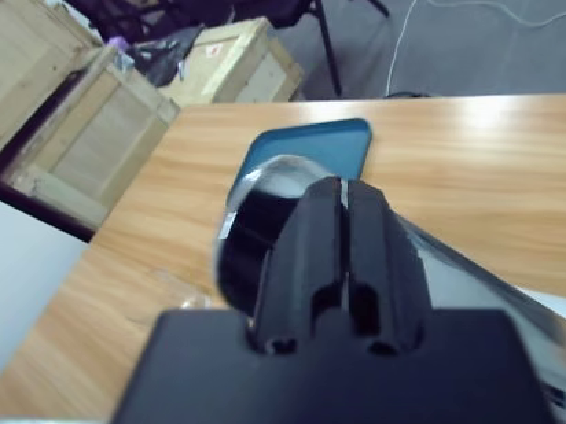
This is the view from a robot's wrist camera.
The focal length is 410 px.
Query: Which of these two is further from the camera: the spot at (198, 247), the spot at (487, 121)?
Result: the spot at (198, 247)
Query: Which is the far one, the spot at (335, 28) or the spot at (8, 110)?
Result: the spot at (335, 28)
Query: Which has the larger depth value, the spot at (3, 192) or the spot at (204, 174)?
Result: the spot at (3, 192)
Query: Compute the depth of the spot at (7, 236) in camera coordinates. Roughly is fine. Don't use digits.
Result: eight hundred thirty-five millimetres
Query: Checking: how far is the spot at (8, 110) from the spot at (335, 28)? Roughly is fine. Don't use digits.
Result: one thousand seven hundred fifteen millimetres
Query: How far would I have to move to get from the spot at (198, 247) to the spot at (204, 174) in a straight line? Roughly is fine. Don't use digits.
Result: one hundred sixty-six millimetres
